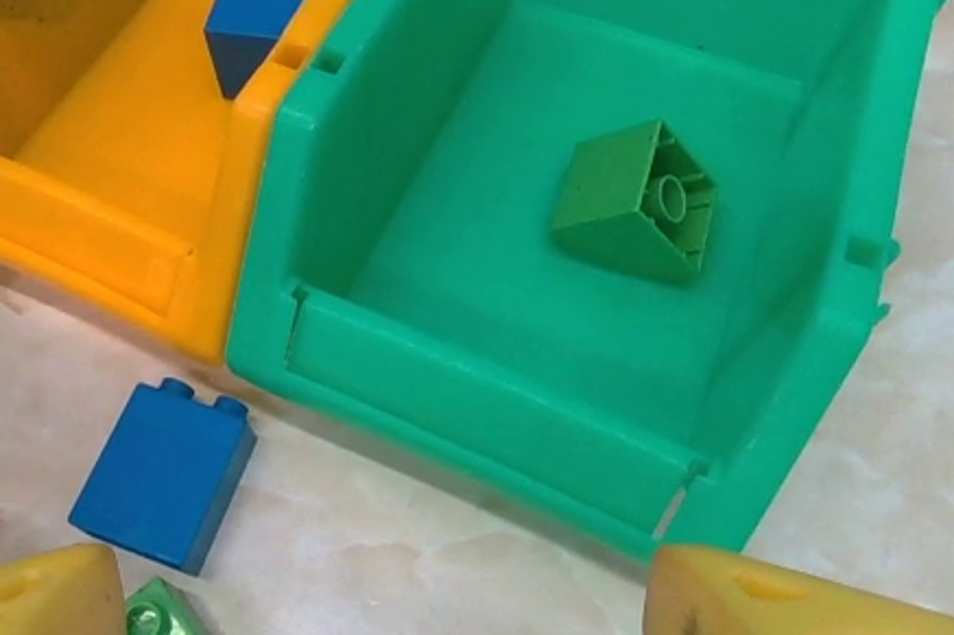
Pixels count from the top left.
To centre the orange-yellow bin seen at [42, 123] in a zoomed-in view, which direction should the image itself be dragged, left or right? Right
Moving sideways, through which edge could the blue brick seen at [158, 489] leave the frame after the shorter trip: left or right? Left
